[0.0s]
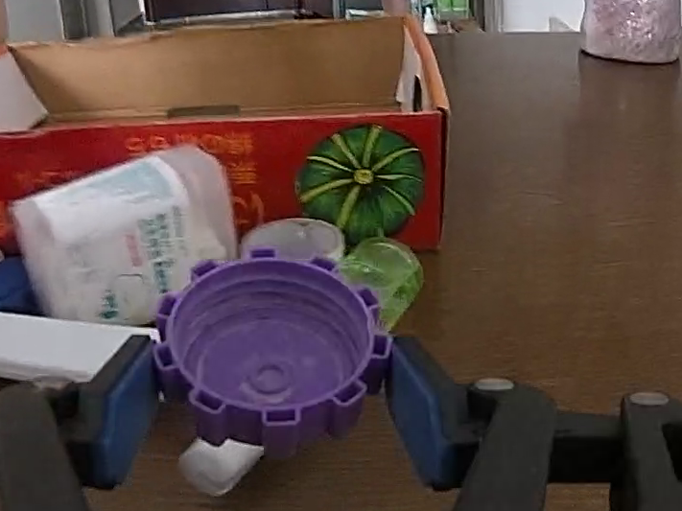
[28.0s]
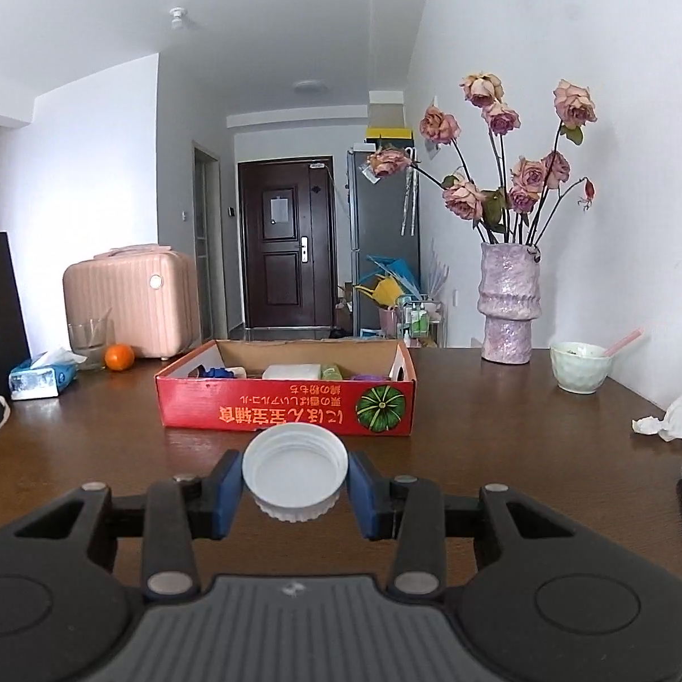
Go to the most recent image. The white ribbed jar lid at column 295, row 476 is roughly 3.2 cm across.
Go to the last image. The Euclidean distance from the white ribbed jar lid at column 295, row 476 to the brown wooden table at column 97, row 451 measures 42.1 cm.
